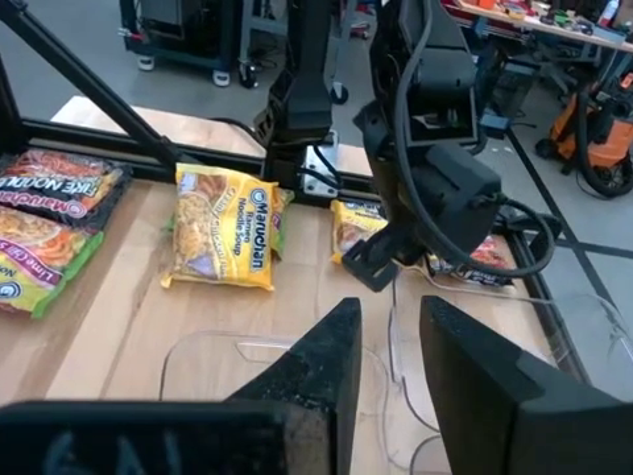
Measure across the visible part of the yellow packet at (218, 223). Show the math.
True size ≈ 13.8 cm
Edge pixels: (217, 283), (220, 168)
Size in the image = √((220 − 217)² + (283 − 168)²) = 115 px
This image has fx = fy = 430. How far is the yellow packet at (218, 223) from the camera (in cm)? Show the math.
Depth = focal length × true size / size in the image = 430 × 13.8 / 115 = 51.6 cm
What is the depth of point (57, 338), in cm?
40.1
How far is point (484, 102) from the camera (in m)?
2.763
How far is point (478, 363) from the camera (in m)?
0.069
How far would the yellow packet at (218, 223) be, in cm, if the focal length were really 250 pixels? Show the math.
Depth = focal length × true size / size in the image = 250 × 13.8 / 115 = 30.0 cm
